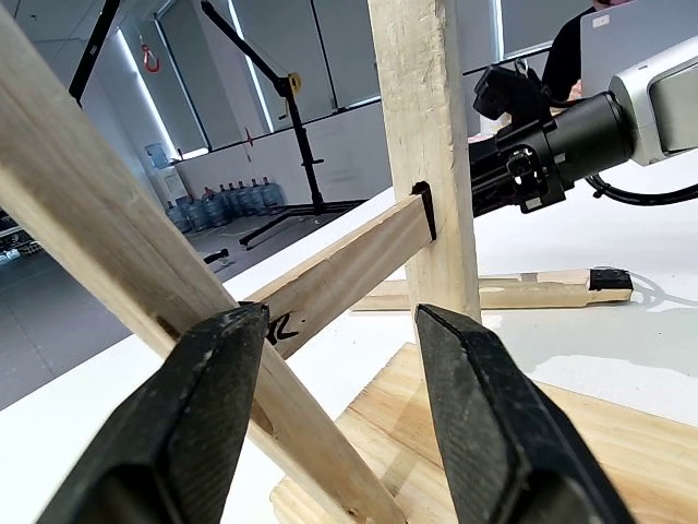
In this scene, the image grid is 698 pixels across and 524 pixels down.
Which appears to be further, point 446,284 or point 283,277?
point 446,284

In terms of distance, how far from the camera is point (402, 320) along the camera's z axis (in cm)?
32.5

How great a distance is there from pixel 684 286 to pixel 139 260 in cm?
37.5

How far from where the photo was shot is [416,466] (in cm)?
18.8

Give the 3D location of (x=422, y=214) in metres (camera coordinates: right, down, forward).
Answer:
(0.036, -0.034, 0.162)

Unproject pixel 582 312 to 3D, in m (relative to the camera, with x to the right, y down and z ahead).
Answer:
(0.190, 0.023, 0.270)

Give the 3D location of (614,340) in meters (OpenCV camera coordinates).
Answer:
(0.192, 0.040, 0.240)

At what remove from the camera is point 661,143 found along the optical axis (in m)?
0.200

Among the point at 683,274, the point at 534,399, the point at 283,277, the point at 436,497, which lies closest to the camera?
the point at 534,399

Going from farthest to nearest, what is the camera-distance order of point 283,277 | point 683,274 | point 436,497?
1. point 683,274
2. point 436,497
3. point 283,277

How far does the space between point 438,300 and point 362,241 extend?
8.1 centimetres

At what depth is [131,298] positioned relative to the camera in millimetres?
76

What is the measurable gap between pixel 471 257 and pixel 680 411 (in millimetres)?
149

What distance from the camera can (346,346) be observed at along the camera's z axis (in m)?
0.310

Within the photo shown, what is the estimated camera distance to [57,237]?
6.9 centimetres

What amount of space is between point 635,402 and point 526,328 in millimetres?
86

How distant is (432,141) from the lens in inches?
5.94

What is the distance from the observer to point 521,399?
58 mm

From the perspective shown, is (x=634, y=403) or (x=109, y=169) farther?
(x=634, y=403)

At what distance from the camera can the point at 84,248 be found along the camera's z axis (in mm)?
69

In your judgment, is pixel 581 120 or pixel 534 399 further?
pixel 581 120

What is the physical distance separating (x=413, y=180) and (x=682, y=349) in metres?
0.218

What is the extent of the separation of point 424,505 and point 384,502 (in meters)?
0.030
